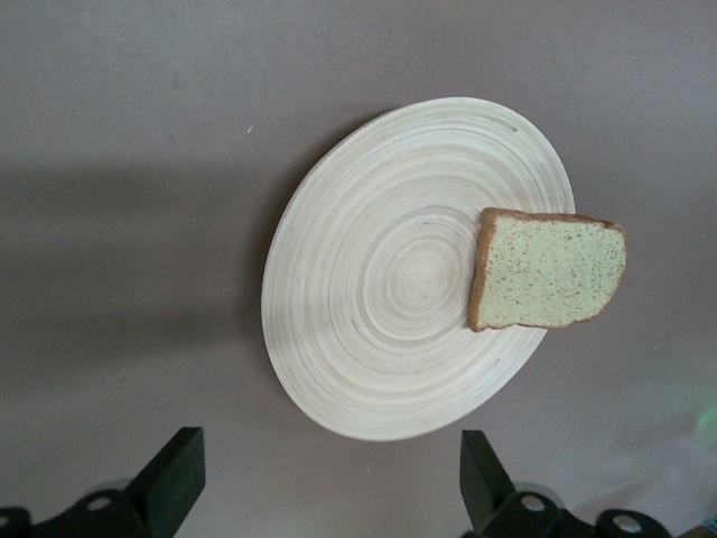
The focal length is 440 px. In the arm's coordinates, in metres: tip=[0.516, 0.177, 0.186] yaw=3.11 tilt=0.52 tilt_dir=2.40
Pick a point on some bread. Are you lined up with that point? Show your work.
Bread: at (549, 271)
Where the gripper would land: (245, 261)
Offset right in the picture ≈ 0.259 m
Offset up in the picture ≈ -0.037 m
Picture right, in the arm's axes = (cos(yaw), sin(yaw)) = (cos(3.11), sin(3.11)) = (-1.000, 0.032)
Picture up, in the arm's axes = (-sin(yaw), cos(yaw)) = (-0.032, -1.000)
Move = offset right * picture right + offset up * picture up = 0.259 * (-1.000, 0.032) + (-0.037) * (-0.032, -1.000) = (-0.258, 0.045) m
Target = tip + move = (0.516, 0.177) + (-0.258, 0.045) = (0.258, 0.222) m
Length of the move = sqrt((-0.258)^2 + 0.045^2) = 0.262 m
Lined up (within 0.02 m)? 0.262 >= 0.02, so no
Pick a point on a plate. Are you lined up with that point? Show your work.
Plate: at (381, 280)
Where the gripper would land: (245, 261)
Offset right in the picture ≈ 0.108 m
Offset up in the picture ≈ -0.033 m
Picture right, in the arm's axes = (cos(yaw), sin(yaw)) = (cos(3.11), sin(3.11)) = (-1.000, 0.032)
Picture up, in the arm's axes = (-sin(yaw), cos(yaw)) = (-0.032, -1.000)
Move = offset right * picture right + offset up * picture up = 0.108 * (-1.000, 0.032) + (-0.033) * (-0.032, -1.000) = (-0.107, 0.036) m
Target = tip + move = (0.516, 0.177) + (-0.107, 0.036) = (0.409, 0.213) m
Length of the move = sqrt((-0.107)^2 + 0.036^2) = 0.113 m
Lined up (within 0.02 m)? 0.113 >= 0.02, so no
